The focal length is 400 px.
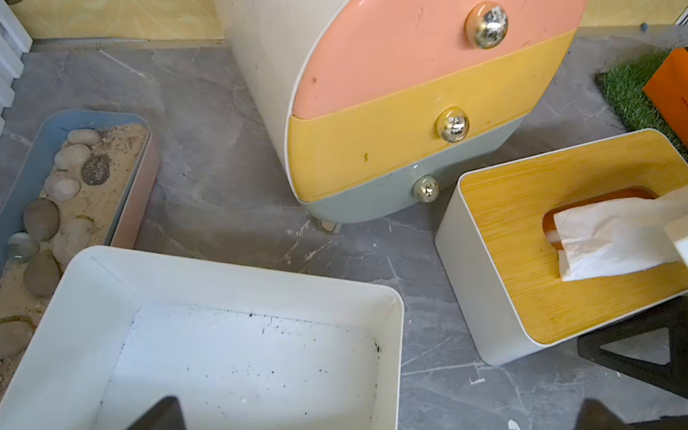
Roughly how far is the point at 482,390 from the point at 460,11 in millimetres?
269

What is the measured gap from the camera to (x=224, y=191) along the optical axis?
1.302 ft

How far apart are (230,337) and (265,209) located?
0.113 meters

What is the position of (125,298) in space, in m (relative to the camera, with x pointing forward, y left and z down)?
(0.319, 0.163, 0.058)

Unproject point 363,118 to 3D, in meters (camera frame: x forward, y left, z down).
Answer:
(0.234, -0.012, -0.054)

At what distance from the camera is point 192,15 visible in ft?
1.583

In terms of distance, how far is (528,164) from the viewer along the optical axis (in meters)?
0.313

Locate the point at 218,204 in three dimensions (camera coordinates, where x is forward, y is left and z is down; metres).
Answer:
(0.390, 0.117, -0.010)

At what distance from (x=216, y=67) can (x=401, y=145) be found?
0.974ft

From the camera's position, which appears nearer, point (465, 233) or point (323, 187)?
point (323, 187)

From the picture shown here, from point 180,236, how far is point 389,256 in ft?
0.628

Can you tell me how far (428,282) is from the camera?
36.4 cm

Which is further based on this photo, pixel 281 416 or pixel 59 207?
pixel 59 207

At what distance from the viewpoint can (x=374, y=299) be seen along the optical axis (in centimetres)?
27.9

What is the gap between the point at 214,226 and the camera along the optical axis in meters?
0.380

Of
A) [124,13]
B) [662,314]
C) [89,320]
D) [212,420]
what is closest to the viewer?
[662,314]

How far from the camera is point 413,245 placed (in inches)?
14.93

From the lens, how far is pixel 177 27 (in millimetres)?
488

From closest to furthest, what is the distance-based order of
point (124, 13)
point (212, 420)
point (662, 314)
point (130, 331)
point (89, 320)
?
point (662, 314)
point (89, 320)
point (212, 420)
point (130, 331)
point (124, 13)

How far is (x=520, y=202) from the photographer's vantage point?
0.300m

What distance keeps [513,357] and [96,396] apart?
30.2 centimetres

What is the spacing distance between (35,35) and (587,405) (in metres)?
0.621

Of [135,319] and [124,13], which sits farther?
[124,13]
